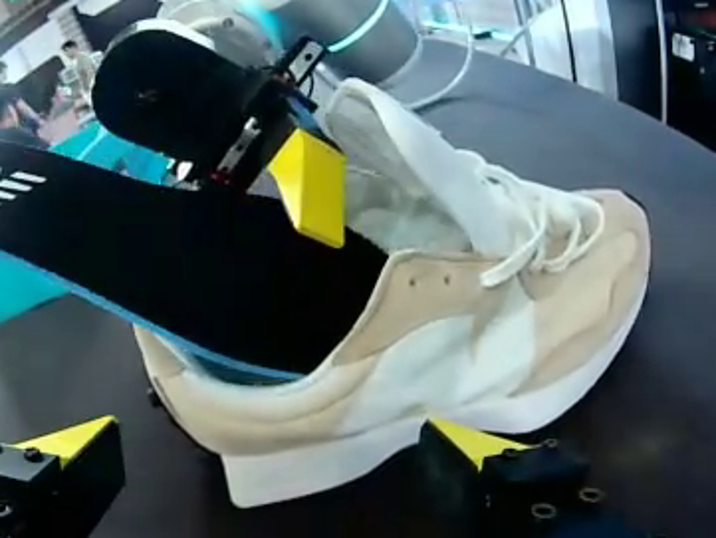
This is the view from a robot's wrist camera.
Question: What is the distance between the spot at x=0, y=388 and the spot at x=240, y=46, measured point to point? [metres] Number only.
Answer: 0.418

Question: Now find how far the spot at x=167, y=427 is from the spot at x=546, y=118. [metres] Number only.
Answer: 0.502

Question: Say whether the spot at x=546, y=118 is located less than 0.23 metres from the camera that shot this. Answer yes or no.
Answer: No.

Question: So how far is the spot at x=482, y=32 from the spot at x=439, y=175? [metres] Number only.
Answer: 4.523

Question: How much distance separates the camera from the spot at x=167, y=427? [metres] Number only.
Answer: 0.246

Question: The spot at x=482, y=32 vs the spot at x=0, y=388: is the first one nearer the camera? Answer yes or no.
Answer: No.

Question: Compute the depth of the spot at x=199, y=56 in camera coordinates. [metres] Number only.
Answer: 0.177

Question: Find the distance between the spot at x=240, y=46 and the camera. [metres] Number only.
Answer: 0.256

